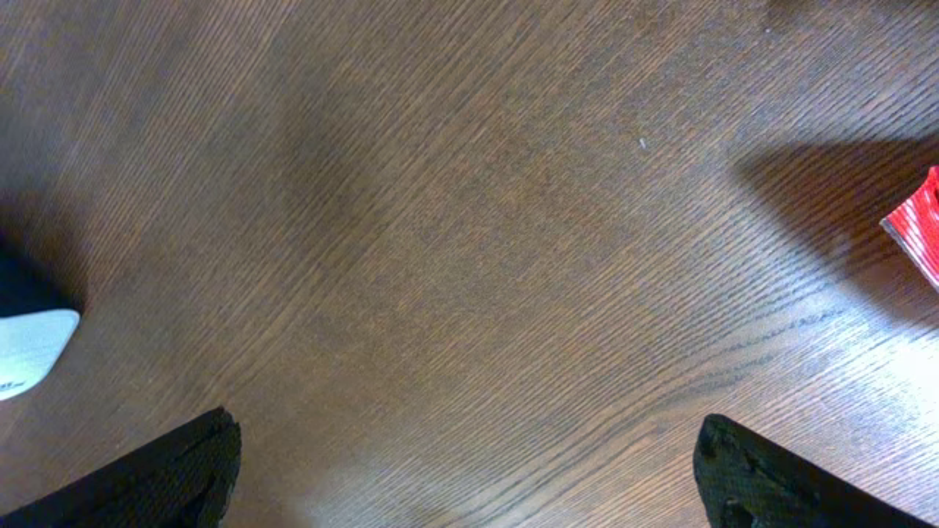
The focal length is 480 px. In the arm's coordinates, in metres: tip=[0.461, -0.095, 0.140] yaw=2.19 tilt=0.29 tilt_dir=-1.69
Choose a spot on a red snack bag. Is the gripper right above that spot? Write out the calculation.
Red snack bag: at (911, 225)
Going straight down, the gripper lands at: (530, 266)
Gap right in the picture ≈ 0.127 m
Gap up in the picture ≈ 0.033 m
Picture right, in the arm's axes = (cos(yaw), sin(yaw)) = (cos(2.19), sin(2.19)) = (-0.580, 0.814)
Picture up, in the arm's axes = (-sin(yaw), cos(yaw)) = (-0.814, -0.580)
Move = gap right × picture right + gap up × picture up = 0.127 × (-0.580, 0.814) + 0.033 × (-0.814, -0.580) = (-0.101, 0.084) m
Target = tip + move = (0.461, -0.095) + (-0.101, 0.084) = (0.360, -0.011) m
Length of the move = √((-0.101)² + 0.084²) = 0.131 m
Lined up (within 0.02 m)? 0.131 ≥ 0.02, so no
